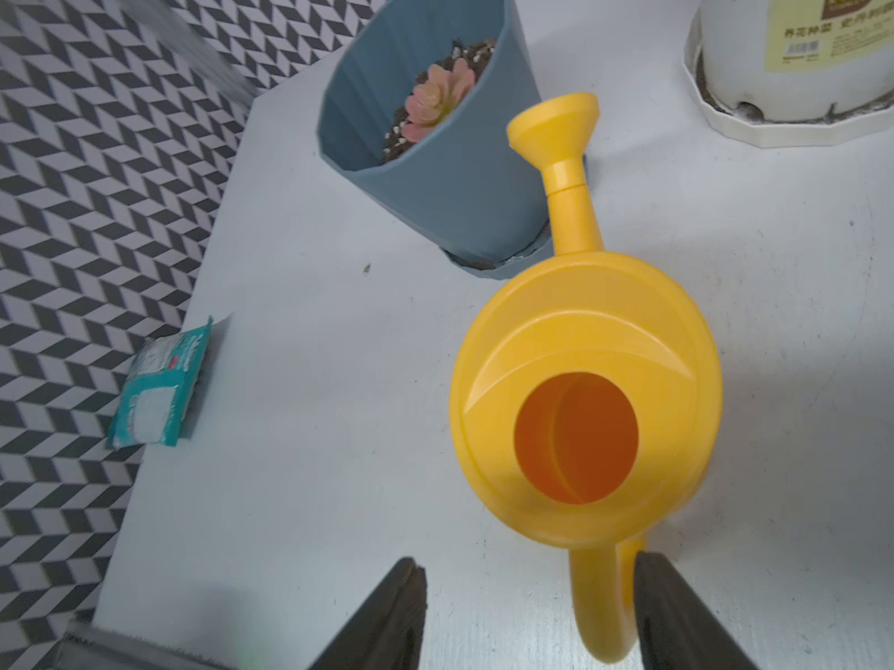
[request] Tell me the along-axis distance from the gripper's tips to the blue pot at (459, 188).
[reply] 16.5 cm.
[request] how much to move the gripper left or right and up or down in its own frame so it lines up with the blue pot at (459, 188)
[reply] Left: 2.6 cm, then up: 6.9 cm.
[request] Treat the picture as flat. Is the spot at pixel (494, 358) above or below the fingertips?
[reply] Above.
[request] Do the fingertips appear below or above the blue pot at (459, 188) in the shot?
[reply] Below.
